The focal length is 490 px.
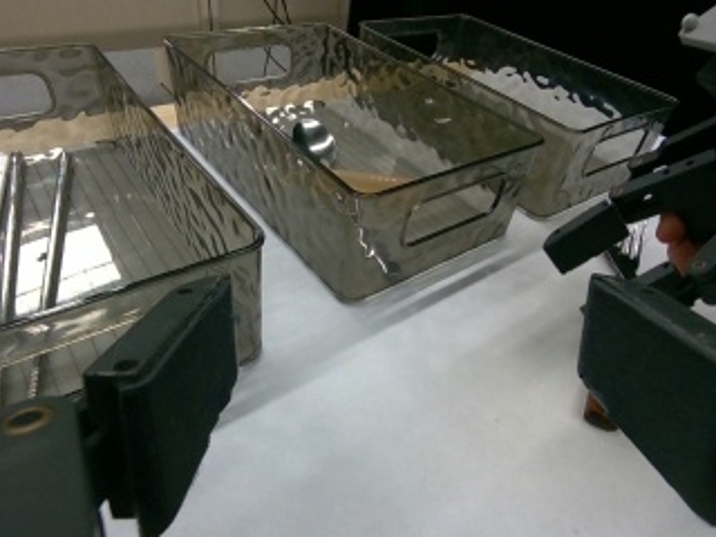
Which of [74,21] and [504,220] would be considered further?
[74,21]

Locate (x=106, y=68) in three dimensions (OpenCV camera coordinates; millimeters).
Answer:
(-174, -138, 338)

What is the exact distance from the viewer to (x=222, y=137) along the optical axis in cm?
34.9

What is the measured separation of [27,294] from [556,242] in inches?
11.15

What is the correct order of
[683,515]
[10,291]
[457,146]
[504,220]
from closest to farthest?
[683,515]
[10,291]
[504,220]
[457,146]

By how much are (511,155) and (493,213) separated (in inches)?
1.78

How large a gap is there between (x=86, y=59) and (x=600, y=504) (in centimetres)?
41.4

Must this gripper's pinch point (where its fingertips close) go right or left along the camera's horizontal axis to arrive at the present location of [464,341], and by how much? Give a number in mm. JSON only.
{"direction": "right", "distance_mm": 48}

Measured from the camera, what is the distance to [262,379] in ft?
0.791

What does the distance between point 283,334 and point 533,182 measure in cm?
22.6

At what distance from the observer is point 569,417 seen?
24.1 cm

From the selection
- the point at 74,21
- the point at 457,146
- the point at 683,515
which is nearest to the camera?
the point at 683,515

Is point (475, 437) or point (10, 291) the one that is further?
point (10, 291)

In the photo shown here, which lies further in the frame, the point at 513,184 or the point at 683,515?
the point at 513,184

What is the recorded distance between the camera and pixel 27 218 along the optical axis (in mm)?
311

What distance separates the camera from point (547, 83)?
1.606 ft

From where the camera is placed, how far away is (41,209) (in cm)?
32.0

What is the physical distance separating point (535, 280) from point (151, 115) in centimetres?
26.0

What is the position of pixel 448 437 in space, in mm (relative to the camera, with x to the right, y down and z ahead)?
(43, 79, 226)

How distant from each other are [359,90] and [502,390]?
1.061ft

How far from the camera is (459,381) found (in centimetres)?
25.2

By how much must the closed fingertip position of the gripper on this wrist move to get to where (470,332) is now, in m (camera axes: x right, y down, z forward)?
(0.053, 0.029, 0.166)

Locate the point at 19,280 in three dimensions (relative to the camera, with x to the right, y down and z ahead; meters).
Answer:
(-0.186, 0.007, 0.270)

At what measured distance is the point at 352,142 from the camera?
1.447 ft

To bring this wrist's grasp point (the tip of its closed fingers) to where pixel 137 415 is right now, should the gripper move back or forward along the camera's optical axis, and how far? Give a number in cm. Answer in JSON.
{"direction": "back", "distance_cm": 4.8}

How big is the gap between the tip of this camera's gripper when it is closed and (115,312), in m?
0.118

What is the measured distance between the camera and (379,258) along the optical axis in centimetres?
27.2
